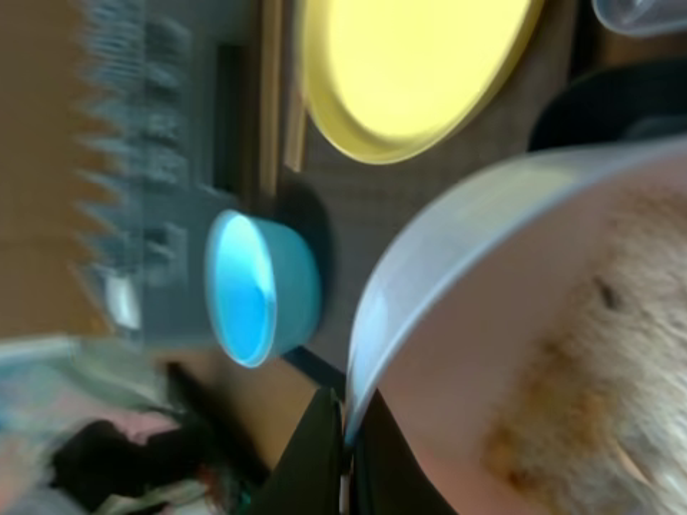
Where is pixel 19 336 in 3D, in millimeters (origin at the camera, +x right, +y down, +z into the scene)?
(-627, 154, 882)

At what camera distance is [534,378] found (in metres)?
0.14

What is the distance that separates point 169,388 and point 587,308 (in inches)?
24.64

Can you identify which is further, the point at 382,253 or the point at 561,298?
the point at 382,253

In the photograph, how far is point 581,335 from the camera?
136 mm

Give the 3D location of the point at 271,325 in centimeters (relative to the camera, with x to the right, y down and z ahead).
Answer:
(-5.0, 4.7, 32.2)

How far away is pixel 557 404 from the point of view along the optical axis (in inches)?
5.50

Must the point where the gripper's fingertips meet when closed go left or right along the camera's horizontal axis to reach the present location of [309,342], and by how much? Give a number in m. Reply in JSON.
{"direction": "left", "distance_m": 0.026}

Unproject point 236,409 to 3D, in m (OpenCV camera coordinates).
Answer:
(-0.115, 0.165, 0.500)

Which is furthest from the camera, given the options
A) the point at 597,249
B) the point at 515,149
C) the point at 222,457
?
the point at 222,457

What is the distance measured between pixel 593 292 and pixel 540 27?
130 mm

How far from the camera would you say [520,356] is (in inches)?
5.45

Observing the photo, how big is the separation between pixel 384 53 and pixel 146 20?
0.25 meters

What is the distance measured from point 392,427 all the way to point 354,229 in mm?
245

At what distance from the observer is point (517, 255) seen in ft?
0.40

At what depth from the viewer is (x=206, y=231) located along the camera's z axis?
18.62 inches

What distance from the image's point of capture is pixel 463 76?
0.23m

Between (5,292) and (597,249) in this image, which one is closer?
(597,249)

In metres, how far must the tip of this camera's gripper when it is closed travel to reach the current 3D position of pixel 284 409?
0.34

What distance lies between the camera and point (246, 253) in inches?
15.62

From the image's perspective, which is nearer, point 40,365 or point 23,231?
point 23,231

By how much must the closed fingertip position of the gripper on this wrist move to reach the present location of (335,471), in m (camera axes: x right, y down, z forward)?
(0.000, -0.005, -0.030)

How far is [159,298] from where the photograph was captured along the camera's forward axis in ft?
1.51

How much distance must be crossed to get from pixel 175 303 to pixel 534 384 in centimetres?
40.1

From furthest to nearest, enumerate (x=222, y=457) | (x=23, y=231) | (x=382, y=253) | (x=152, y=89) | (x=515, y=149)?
(x=23, y=231), (x=222, y=457), (x=152, y=89), (x=382, y=253), (x=515, y=149)

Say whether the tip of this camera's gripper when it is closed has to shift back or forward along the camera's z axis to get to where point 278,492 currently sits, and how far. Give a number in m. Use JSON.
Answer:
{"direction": "back", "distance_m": 0.036}

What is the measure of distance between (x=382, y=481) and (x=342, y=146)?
0.25 meters
